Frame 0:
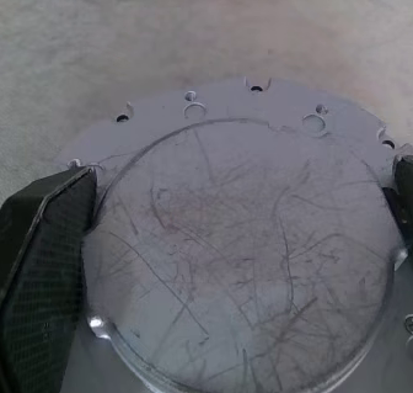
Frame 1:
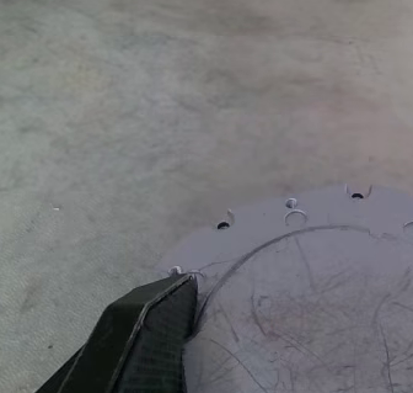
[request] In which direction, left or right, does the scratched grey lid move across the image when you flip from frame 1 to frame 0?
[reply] Left.
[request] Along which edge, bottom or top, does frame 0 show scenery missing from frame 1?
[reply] Bottom.
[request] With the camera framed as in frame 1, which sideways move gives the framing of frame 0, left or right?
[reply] Right.
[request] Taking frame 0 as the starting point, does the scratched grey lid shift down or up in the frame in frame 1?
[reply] Down.
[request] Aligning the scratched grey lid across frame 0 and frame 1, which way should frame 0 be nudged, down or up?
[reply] Down.
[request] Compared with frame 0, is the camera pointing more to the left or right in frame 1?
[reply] Left.
